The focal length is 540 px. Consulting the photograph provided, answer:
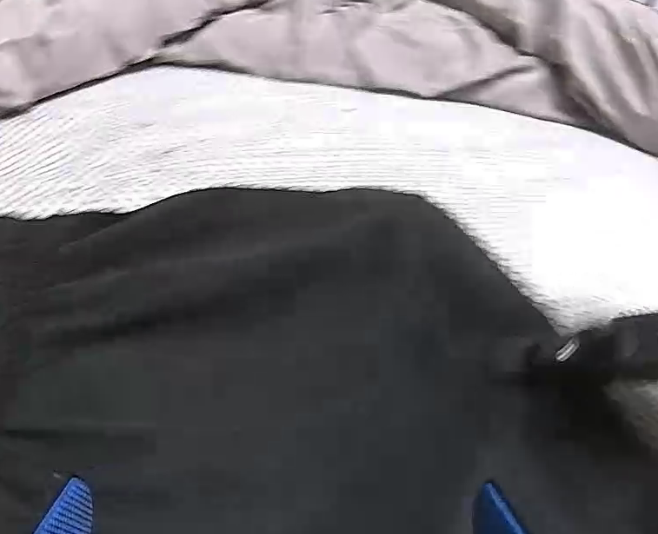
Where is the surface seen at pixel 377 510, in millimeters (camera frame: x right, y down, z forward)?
(18, 82, 169)

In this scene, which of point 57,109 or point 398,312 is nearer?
point 398,312

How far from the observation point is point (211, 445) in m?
0.18

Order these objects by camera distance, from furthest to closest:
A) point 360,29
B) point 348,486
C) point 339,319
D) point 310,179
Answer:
1. point 360,29
2. point 310,179
3. point 339,319
4. point 348,486

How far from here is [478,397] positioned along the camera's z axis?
0.22 meters

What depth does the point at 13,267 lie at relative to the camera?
0.769 feet

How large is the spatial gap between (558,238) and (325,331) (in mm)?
240

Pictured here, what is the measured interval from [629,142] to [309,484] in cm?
79.5

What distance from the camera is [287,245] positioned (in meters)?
0.27

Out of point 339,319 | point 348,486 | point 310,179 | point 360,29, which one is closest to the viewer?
point 348,486

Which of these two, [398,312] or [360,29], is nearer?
[398,312]

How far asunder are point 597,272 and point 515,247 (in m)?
0.07

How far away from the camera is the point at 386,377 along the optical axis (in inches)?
8.59

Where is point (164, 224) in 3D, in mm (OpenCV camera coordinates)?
(-83, -23, 266)

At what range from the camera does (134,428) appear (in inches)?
7.07

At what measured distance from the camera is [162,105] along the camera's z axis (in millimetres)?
476

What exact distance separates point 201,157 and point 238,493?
0.939 ft

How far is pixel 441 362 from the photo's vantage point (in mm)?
230

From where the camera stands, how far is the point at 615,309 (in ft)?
1.04

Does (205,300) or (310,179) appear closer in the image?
(205,300)

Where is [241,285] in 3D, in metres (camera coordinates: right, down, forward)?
(-0.040, 0.008, 0.243)

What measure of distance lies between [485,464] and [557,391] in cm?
6.2

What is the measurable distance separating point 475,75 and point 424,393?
571 mm
